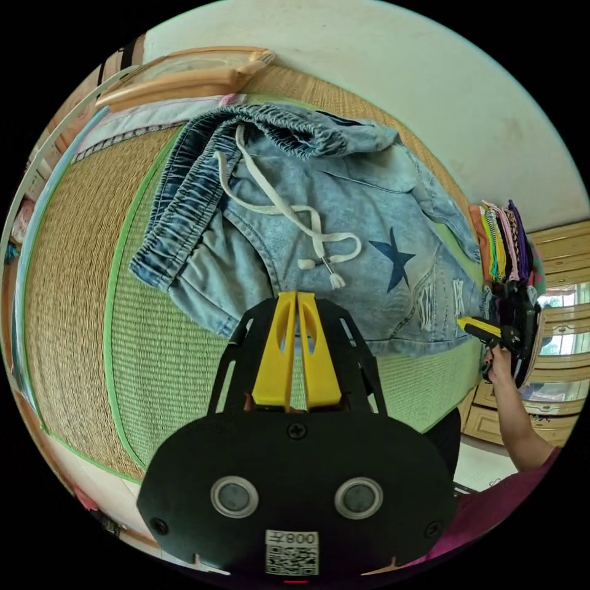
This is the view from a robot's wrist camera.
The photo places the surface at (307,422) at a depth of 4.9 centimetres.
